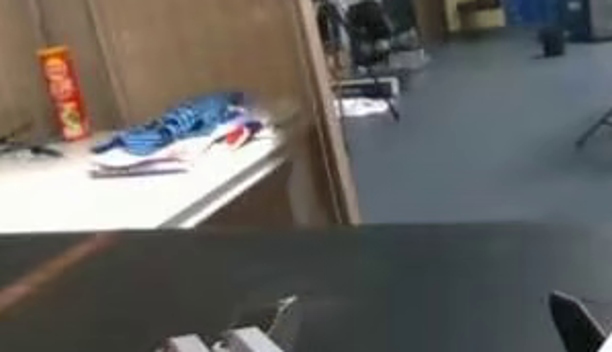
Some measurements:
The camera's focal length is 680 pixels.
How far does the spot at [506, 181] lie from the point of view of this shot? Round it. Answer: It's about 3.0 metres away.
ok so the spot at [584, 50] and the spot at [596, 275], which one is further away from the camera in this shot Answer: The spot at [584, 50] is deeper.
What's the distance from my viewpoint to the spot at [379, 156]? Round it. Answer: Roughly 3.8 metres.
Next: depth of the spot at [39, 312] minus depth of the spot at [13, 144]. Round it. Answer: Around -0.9 metres, I think.
